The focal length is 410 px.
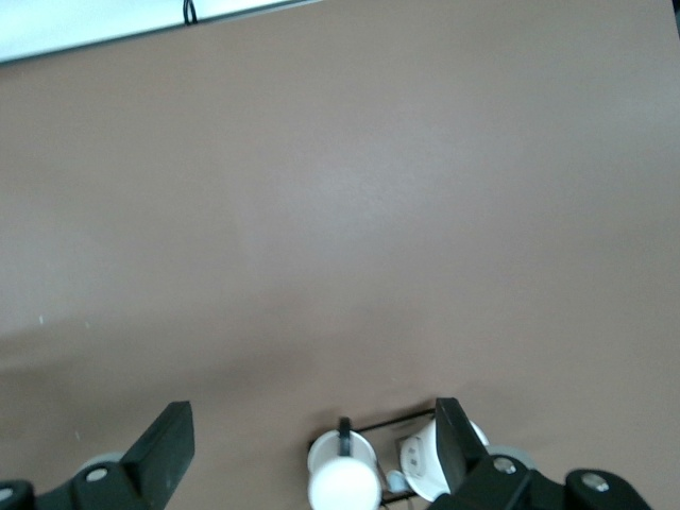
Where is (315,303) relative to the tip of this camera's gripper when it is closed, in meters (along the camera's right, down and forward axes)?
(-0.032, 0.013, 0.475)

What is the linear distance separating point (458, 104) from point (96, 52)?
538mm

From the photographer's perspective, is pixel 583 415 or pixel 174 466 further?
pixel 583 415

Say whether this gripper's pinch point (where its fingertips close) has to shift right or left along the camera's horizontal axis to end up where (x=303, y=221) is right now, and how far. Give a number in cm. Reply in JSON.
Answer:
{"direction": "left", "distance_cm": 4.9}

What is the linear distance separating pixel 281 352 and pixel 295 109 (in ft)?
1.21

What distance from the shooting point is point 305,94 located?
61.1cm

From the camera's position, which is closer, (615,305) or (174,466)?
(174,466)

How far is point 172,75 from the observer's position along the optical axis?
597 mm

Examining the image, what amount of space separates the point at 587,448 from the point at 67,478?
0.84m

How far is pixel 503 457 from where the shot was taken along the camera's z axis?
106mm

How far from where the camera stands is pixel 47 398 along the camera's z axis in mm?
623

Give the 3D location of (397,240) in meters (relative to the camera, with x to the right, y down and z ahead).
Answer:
(0.086, -0.025, 0.639)

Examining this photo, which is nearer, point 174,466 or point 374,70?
point 174,466

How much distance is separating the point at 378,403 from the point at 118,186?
520 millimetres

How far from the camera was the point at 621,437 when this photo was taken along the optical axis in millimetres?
692

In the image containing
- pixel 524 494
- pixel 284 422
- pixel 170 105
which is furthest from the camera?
pixel 284 422

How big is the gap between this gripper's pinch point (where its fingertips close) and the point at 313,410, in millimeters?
524

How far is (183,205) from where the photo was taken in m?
0.61

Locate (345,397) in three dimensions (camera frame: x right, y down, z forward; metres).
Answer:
(0.005, 0.225, 0.655)

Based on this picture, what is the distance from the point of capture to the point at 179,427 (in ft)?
0.45

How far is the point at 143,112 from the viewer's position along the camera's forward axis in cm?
59.8

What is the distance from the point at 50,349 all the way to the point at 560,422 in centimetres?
82.2

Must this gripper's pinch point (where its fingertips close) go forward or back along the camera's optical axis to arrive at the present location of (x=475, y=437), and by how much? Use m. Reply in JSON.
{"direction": "back", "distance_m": 0.044}

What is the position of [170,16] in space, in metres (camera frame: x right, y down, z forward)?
(-0.249, -0.348, 0.589)

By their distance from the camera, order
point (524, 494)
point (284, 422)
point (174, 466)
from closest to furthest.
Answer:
point (524, 494), point (174, 466), point (284, 422)

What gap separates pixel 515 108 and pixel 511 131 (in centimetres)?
3.5

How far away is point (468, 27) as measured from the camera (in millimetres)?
618
